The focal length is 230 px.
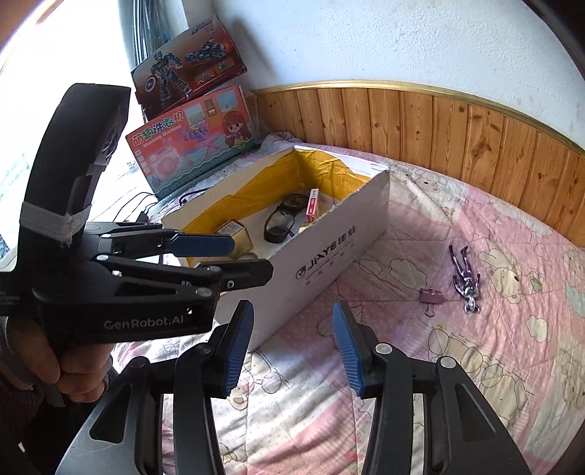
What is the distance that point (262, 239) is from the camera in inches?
16.35

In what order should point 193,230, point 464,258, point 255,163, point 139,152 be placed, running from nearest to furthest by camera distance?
point 464,258, point 193,230, point 255,163, point 139,152

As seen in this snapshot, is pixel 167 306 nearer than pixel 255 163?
Yes

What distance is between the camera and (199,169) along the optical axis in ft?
2.537

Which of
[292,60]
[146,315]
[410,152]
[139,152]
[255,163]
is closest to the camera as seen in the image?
[146,315]

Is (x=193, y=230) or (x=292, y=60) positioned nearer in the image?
(x=193, y=230)

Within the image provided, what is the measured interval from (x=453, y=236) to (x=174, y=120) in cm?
87.6

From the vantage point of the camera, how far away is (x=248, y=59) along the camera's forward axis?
2.124 feet

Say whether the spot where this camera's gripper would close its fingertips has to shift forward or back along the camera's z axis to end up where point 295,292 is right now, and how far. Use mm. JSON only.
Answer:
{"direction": "forward", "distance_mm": 131}

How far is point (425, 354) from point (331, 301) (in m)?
0.147

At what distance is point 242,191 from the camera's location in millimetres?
411

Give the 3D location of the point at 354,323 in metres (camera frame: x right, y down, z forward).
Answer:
(0.028, 0.034, 0.095)

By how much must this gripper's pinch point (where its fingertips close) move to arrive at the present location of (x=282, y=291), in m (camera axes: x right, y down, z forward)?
(-0.012, 0.010, 0.111)

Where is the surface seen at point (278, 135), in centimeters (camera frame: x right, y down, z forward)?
(-5.6, -43.3, 79.3)

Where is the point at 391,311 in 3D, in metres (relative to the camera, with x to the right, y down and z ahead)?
(0.129, 0.083, 0.265)

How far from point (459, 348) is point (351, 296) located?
168 mm

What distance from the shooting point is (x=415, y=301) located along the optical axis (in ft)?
0.873

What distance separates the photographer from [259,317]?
23.5cm

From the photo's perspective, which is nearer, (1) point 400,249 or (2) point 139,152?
(1) point 400,249

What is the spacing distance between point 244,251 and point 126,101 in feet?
1.095

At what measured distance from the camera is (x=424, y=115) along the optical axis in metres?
0.409

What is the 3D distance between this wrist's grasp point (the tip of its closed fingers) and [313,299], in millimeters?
179

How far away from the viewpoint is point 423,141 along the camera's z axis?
45.7 centimetres

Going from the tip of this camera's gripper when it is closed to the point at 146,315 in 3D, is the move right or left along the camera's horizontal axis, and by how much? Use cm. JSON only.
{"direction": "left", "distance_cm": 5.4}

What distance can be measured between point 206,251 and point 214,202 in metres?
0.238

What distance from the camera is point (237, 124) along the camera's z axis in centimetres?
78.8
